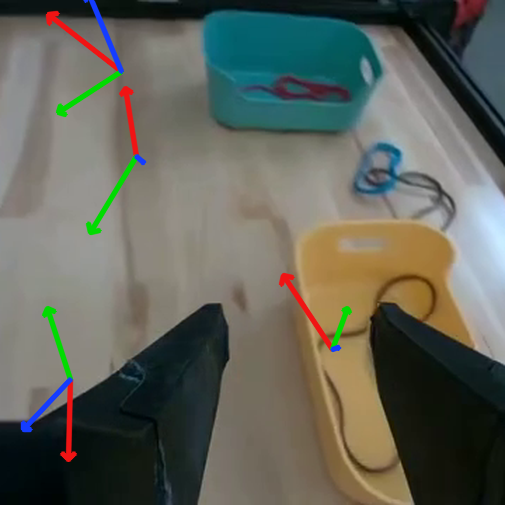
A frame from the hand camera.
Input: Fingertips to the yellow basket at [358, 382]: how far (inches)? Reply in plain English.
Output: Close to 7.3 in.
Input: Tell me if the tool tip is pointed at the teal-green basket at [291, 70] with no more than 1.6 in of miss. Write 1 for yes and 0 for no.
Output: 0
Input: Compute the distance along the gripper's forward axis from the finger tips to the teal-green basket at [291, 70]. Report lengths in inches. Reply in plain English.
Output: 15.7 in forward.
